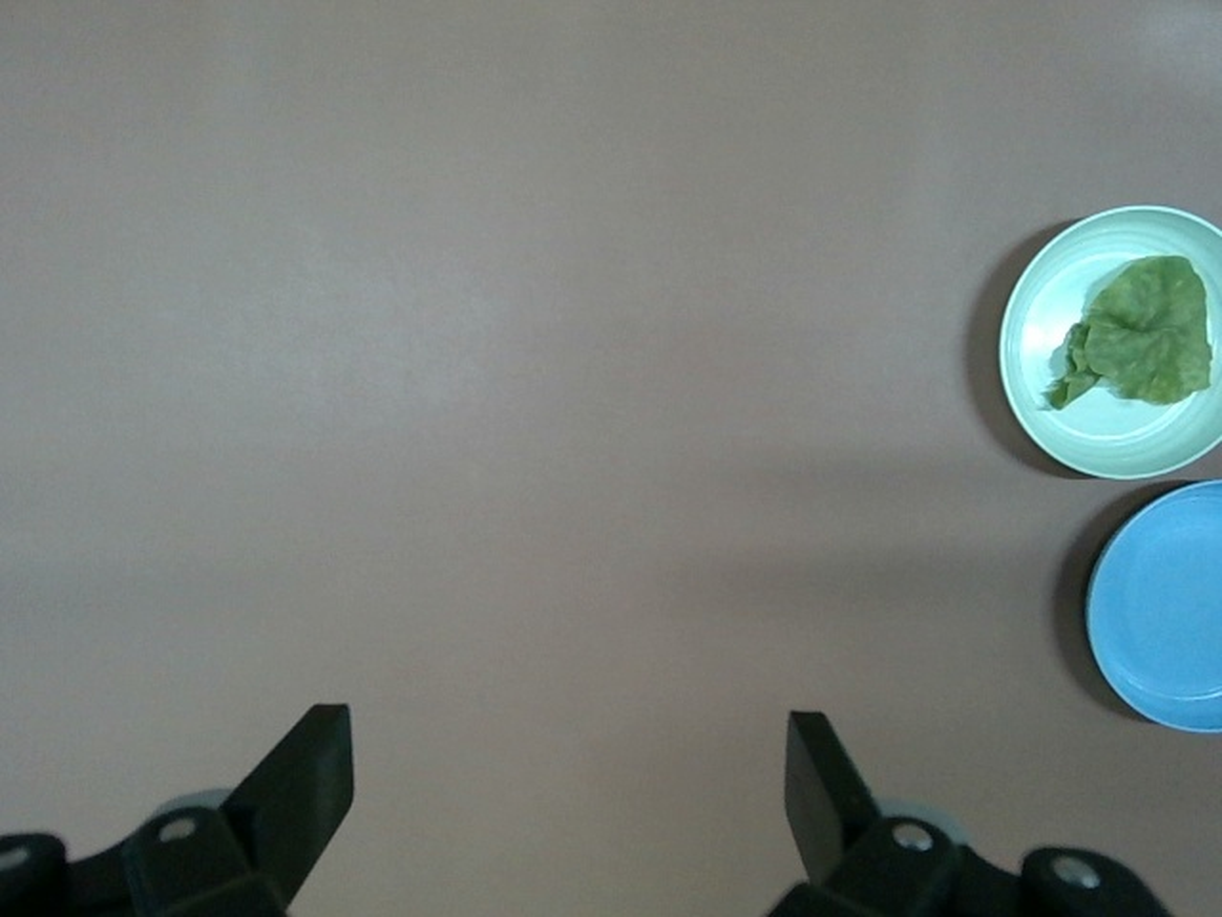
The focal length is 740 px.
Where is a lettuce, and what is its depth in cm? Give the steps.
Pixel: (1146, 331)
Opposite edges: (1128, 264), (1130, 400)
Apparent size = sqrt((1130 - 1128)^2 + (400 - 264)^2) = 136 px
Actual size: about 10.1 cm
Distance from the camera = focal length * actual size / apparent size = 740 * 10.1 / 136 = 55.0 cm
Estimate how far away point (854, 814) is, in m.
0.114
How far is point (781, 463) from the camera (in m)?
0.569
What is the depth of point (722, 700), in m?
0.587
